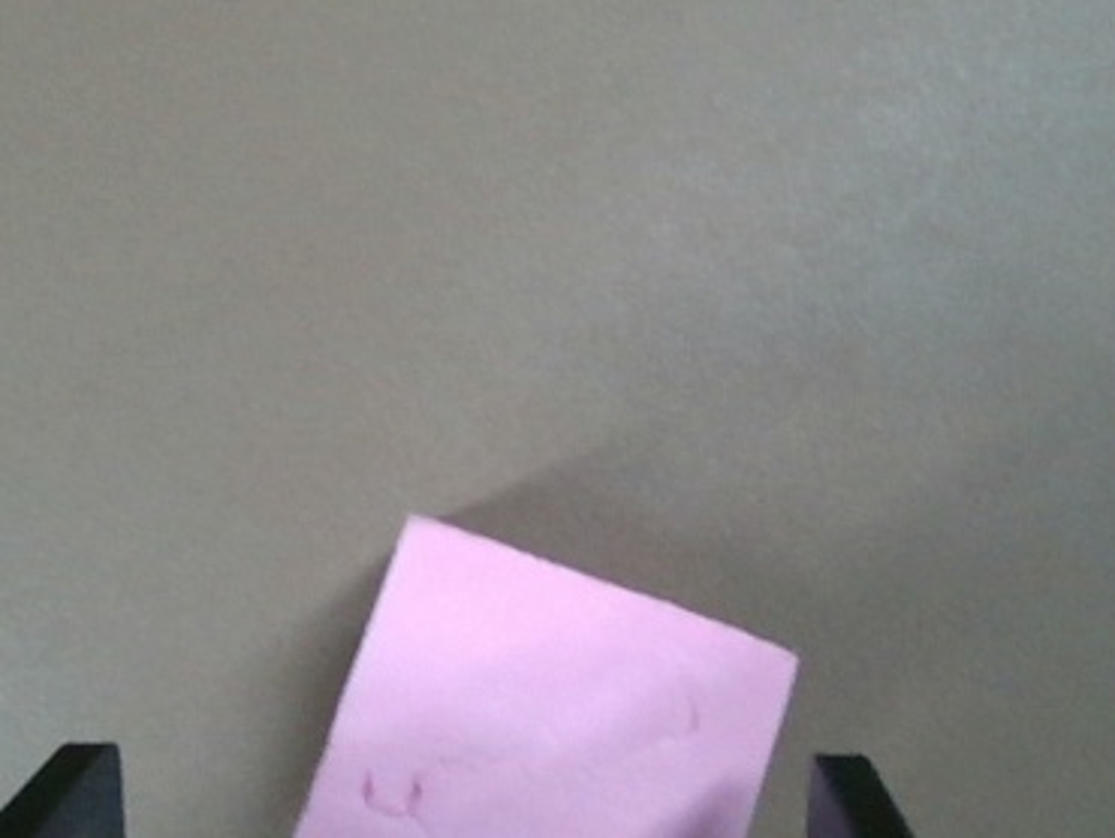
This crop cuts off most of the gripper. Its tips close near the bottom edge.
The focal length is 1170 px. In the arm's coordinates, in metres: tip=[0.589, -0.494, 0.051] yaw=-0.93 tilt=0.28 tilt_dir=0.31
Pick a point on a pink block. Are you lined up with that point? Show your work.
Pink block: pixel (519, 833)
Spot straight below the gripper: (466, 813)
Offset right in the image ≈ 0.007 m
Offset up in the image ≈ -0.002 m
Image right, in the arm's axes = (cos(yaw), sin(yaw)) = (cos(-0.93), sin(-0.93)) = (0.598, -0.802)
Image up, in the arm's axes = (-sin(yaw), cos(yaw)) = (0.802, 0.598)
Move = offset right · image right + offset up · image up = 0.007 · (0.598, -0.802) + (-0.002) · (0.802, 0.598) = (0.003, -0.007) m
New position = tip + move = (0.589, -0.494) + (0.003, -0.007) = (0.592, -0.501) m
Distance to move = √(0.003² + (-0.007)²) = 0.008 m
Lined up (within 0.02 m)? 0.008 < 0.02, so yes
